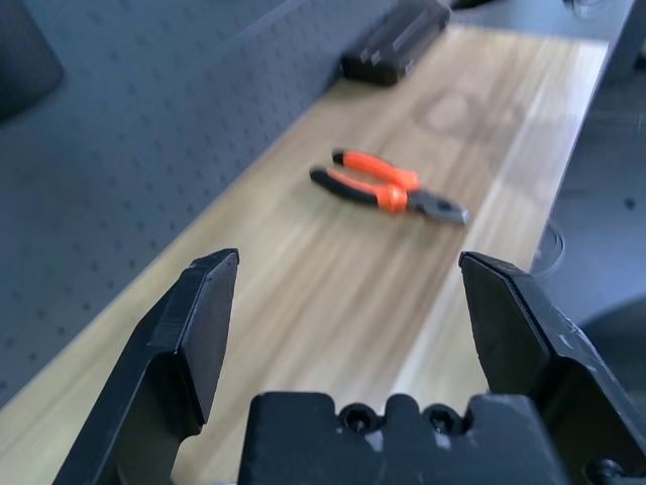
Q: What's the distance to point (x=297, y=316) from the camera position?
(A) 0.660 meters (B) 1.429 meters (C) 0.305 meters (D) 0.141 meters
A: C
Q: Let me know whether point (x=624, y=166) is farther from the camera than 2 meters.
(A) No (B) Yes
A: A
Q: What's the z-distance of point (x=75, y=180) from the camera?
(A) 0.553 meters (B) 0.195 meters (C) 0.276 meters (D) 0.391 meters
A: C
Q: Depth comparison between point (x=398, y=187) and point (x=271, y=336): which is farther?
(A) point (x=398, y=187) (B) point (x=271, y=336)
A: A
